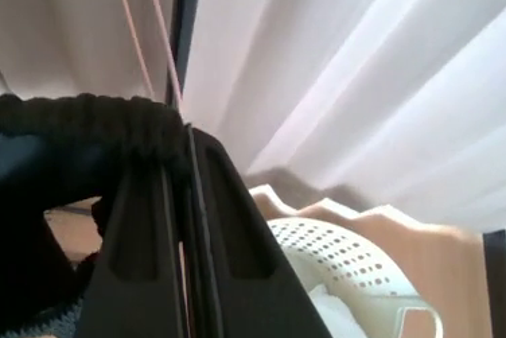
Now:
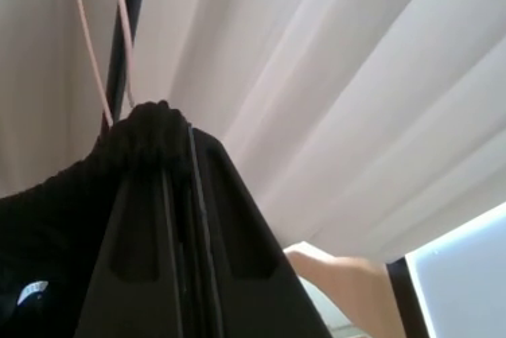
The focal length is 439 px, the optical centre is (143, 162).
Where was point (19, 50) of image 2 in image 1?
[96, 21]
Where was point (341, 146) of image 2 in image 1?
[432, 122]
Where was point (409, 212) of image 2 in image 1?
out of view
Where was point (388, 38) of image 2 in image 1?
[495, 22]
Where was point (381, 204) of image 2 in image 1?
[478, 178]
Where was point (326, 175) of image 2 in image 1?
[413, 148]
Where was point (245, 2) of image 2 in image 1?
out of view
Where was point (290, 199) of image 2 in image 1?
[371, 166]
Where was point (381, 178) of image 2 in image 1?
[480, 155]
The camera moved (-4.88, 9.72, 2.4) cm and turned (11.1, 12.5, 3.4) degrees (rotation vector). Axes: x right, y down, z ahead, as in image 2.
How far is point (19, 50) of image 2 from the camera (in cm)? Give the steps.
Match in image 1: (96, 21)
Lens distortion: small
With the camera's turn undone = (96, 21) rotated by (-11.1, -12.5, -3.4) degrees = (-7, 112)
Parallax in y = 112 - 50 = 62 px
Pixels from centre = 112 - 162 = -50 px
Depth = (focal length * move down - pixels from centre * move ahead) / parallax = (439 * 9.72 - (-50) * 2.4) / 62 = (4267.08 - (-120)) / 62 = 4387.08 / 62 = 70.8 cm
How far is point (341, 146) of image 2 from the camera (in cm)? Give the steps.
Match in image 1: (432, 122)
Lens distortion: small
With the camera's turn undone = (432, 122) rotated by (-11.1, -12.5, -3.4) degrees = (310, 195)
Parallax in y = 195 - 146 = 49 px
Pixels from centre = 195 - 162 = 33 px
Depth = (focal length * move down - pixels from centre * move ahead) / parallax = (439 * 9.72 - 33 * 2.4) / 49 = (4267.08 - 79.2) / 49 = 4187.88 / 49 = 85.5 cm
